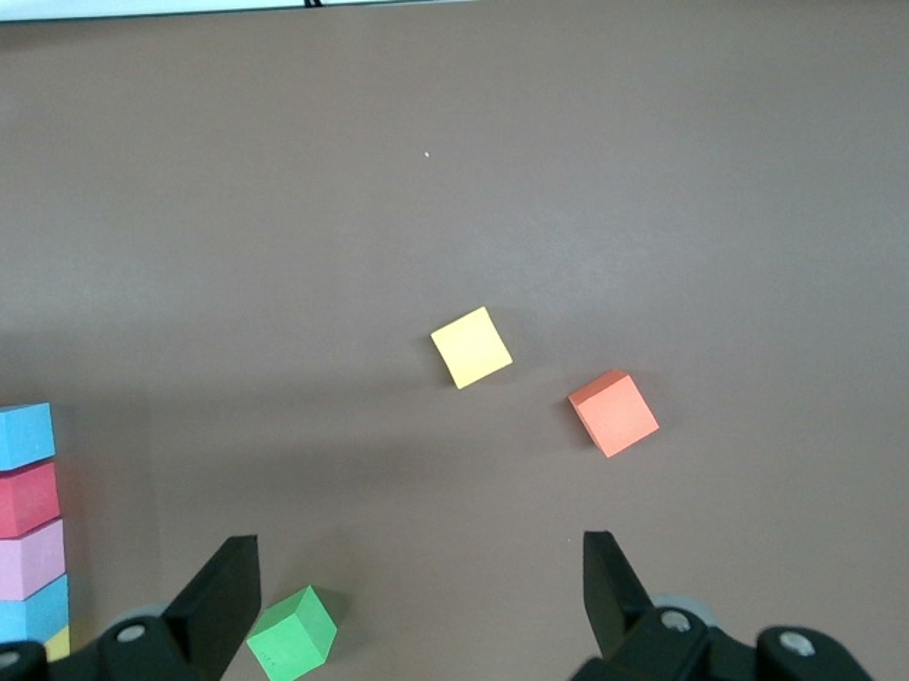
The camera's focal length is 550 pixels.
[request] Please tell me the depth of the light blue block at pixel column 26, row 429 as seen from the camera.
[reply] 577 millimetres from the camera.
[request] open gripper how much for the yellow block at pixel column 472, row 348?
[reply] Something like 59 millimetres.
[request] So how far away from us is the yellow block at pixel column 472, row 348 in this picture?
[reply] I'd estimate 542 millimetres.
[request] need distance the yellow block at pixel column 472, row 348 to the green cube at pixel column 291, row 637
[reply] Just about 351 millimetres.
